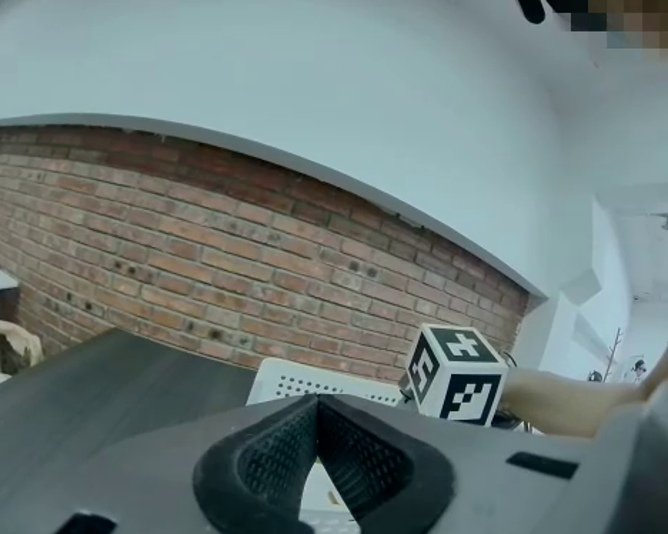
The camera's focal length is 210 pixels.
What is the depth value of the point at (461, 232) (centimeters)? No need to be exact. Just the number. 72
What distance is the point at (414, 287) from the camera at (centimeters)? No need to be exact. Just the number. 82
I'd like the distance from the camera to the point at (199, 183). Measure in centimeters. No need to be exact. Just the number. 60
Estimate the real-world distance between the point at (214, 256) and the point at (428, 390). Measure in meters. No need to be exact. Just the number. 0.67
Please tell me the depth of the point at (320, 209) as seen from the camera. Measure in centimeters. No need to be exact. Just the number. 72
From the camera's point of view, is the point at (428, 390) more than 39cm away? No
